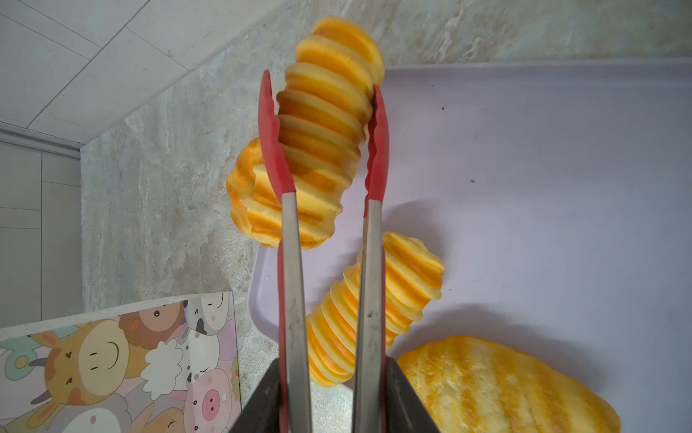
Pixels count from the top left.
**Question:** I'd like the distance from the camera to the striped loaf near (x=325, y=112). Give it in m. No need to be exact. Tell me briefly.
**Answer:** 0.12 metres or so.

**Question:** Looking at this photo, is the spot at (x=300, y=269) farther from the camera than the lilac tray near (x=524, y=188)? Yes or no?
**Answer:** No.

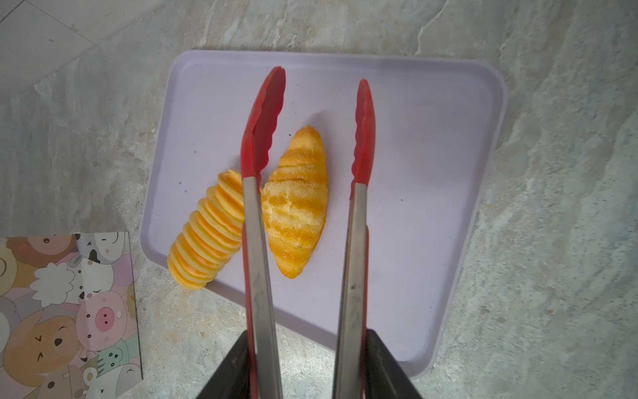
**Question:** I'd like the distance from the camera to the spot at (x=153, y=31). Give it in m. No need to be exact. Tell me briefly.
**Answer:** 0.33 metres or so.

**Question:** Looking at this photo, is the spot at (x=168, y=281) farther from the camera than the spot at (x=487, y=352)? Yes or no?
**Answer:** Yes.

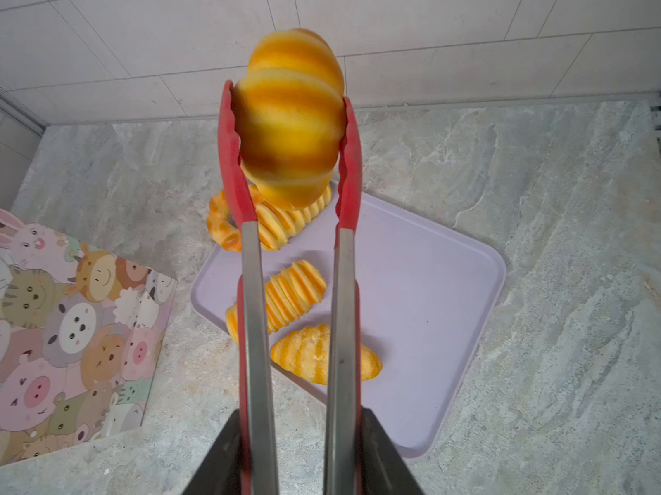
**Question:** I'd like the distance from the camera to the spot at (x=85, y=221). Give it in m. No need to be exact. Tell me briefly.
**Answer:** 0.50 metres or so.

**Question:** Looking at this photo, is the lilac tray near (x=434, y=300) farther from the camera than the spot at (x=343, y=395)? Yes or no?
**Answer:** Yes.

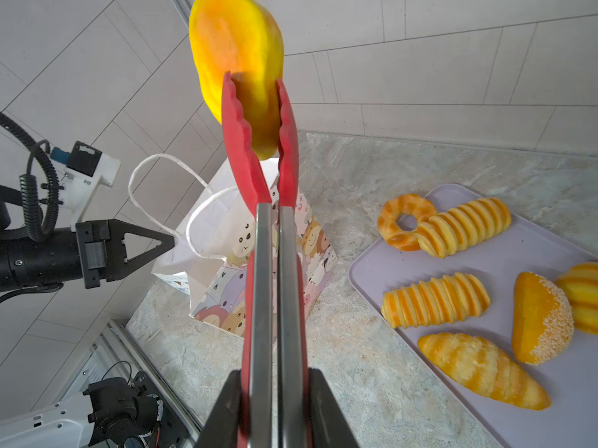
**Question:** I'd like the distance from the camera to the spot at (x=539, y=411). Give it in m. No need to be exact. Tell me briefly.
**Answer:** 0.32 metres or so.

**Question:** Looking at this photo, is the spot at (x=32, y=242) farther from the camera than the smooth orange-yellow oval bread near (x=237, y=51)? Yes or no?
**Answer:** Yes.

